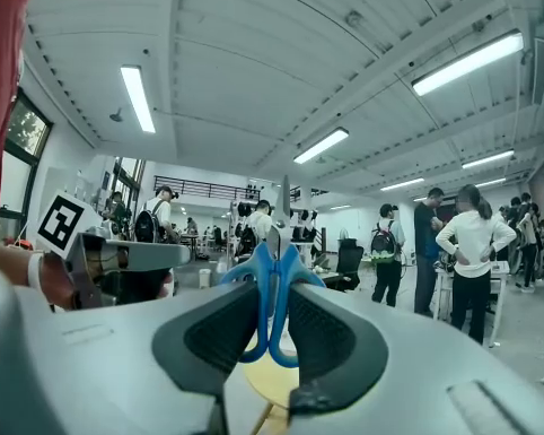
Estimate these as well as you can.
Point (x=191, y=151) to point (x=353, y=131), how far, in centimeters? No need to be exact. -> About 323 centimeters.
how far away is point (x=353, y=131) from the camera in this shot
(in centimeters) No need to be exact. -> About 238 centimeters.
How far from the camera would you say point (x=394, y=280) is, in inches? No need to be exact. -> About 78 inches.
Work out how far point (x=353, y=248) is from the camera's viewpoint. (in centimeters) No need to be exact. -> About 258 centimeters.
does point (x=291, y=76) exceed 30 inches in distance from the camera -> Yes.
